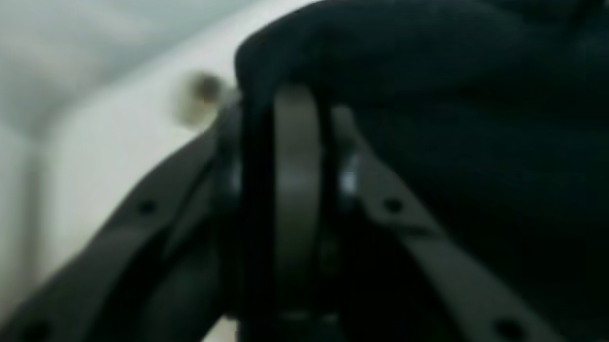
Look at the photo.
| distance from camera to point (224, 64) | 59 cm. |
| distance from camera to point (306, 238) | 10 cm. |
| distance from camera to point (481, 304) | 7 cm. |
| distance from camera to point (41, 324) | 6 cm. |
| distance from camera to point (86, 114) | 69 cm. |
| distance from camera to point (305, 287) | 10 cm. |
